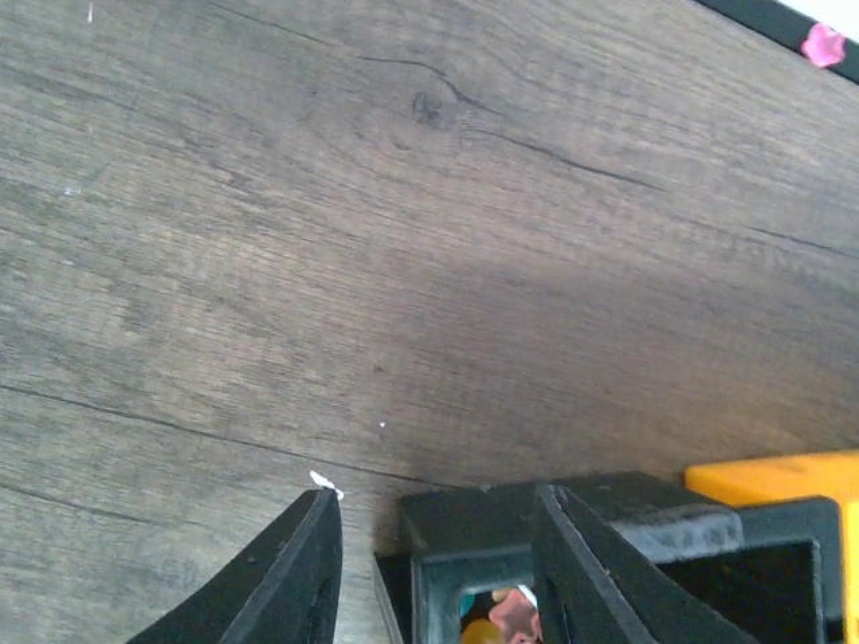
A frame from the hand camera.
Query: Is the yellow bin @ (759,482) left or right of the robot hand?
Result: right
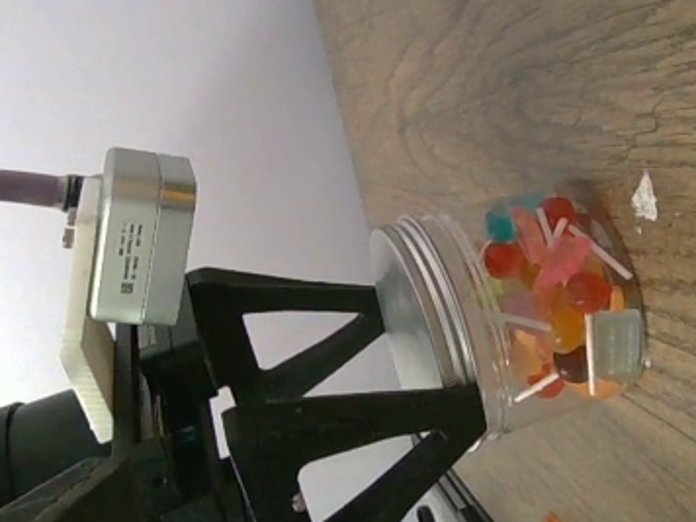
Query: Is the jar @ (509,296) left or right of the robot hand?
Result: right
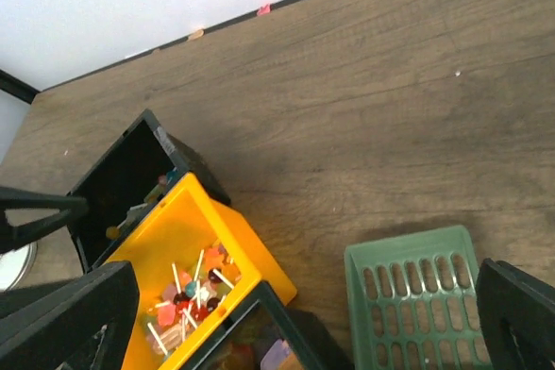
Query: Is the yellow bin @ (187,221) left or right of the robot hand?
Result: left
